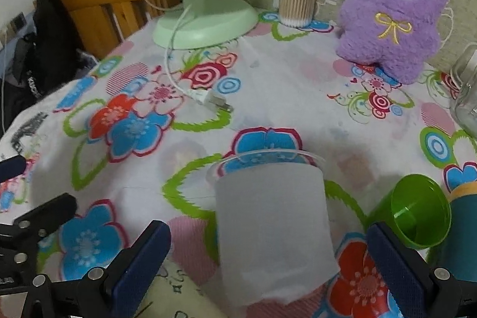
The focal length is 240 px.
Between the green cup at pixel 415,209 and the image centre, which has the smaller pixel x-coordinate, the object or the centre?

The centre.

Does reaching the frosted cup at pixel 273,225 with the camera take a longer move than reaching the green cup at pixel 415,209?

No.

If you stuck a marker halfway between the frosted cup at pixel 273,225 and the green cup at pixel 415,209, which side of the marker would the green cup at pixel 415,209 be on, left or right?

Right.

